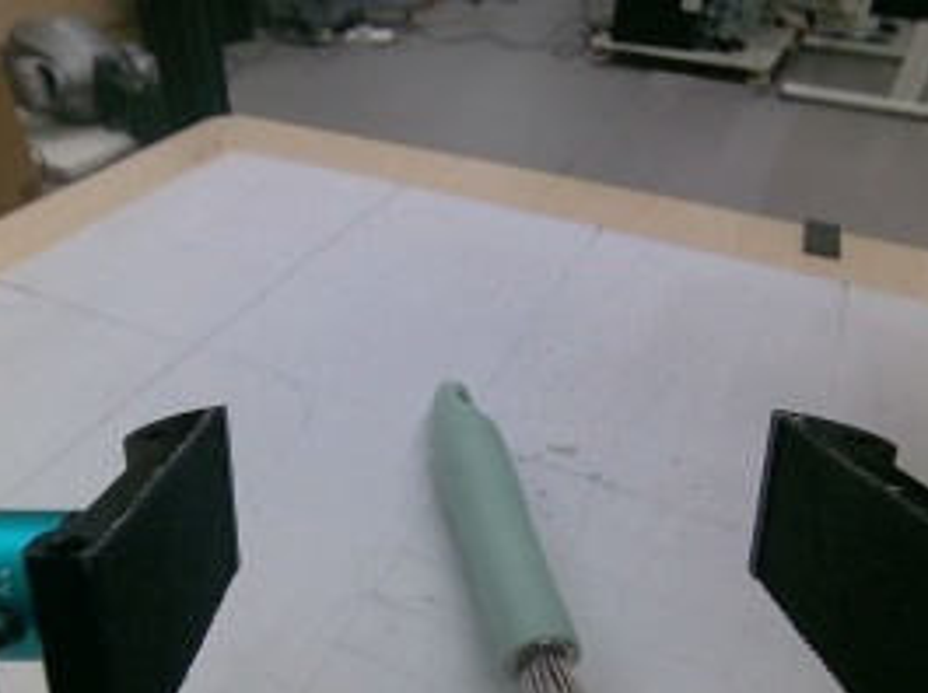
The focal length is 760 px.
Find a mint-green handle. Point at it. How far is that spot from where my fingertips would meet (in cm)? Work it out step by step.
Where the fingertips would meet: pixel (489, 462), depth ≈ 11.2 cm
Mint-green handle: pixel (527, 617), depth ≈ 19.5 cm
Ahead = object depth − fingertip depth = 19.5 − 11.2 = 8.3 cm
Right of the fingertips ≈ 1.8 cm
Down from the fingertips ≈ 4.5 cm
Total distance = √(ahead² + right² + down²) = √(8.3² + 1.8² + 4.5²) = 9.6 cm
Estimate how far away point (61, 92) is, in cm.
211.3
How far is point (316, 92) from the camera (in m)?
2.63
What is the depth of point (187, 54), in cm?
117.5
